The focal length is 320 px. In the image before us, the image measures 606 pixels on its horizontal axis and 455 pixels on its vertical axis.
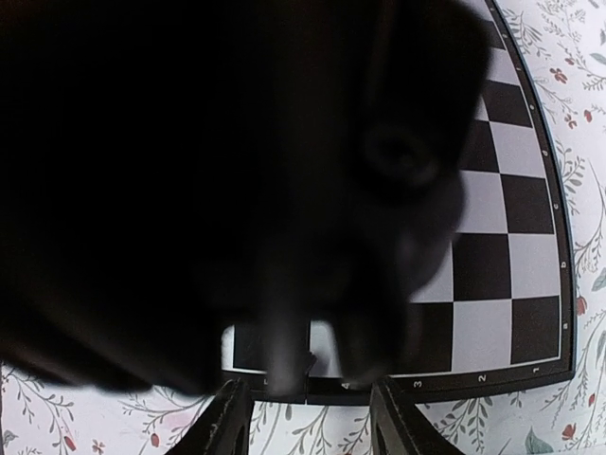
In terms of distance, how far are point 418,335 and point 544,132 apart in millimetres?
139

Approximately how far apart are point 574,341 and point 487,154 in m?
0.11

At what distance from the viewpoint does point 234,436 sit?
0.256 ft

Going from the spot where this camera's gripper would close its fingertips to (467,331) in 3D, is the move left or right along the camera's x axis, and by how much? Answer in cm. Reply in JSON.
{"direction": "right", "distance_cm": 7.1}

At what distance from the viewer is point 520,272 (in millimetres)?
131

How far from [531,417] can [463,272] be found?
9.9cm

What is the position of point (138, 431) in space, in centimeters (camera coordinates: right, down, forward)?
(-9.1, 11.3, 13.6)

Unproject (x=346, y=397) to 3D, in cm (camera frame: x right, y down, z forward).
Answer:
(1.8, 7.3, 12.3)

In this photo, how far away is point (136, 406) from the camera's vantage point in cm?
14.0

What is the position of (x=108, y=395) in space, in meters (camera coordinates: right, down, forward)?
(-0.110, 0.095, 0.141)

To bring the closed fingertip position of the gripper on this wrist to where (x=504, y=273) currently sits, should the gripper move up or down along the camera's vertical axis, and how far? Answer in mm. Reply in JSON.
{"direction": "up", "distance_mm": 30}

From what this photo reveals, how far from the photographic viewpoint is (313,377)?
126 mm

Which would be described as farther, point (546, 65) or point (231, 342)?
point (546, 65)

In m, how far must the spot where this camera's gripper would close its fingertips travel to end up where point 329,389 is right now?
0.04

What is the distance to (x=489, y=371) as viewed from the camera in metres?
0.12

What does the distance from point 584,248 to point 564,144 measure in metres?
0.07

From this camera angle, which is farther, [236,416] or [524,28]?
[524,28]

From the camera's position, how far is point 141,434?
135mm

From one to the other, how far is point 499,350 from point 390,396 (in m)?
0.08

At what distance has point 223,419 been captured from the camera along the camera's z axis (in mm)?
70

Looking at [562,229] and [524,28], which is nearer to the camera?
[562,229]

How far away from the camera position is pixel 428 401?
121 millimetres

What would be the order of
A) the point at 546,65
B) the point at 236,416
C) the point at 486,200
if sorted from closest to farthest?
1. the point at 236,416
2. the point at 486,200
3. the point at 546,65

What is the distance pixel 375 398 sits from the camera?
0.295ft

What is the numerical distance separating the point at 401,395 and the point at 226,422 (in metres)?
0.05

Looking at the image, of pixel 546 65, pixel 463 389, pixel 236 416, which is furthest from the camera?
pixel 546 65

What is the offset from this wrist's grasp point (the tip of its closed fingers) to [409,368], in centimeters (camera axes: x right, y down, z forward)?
(4.4, 0.9, 3.1)
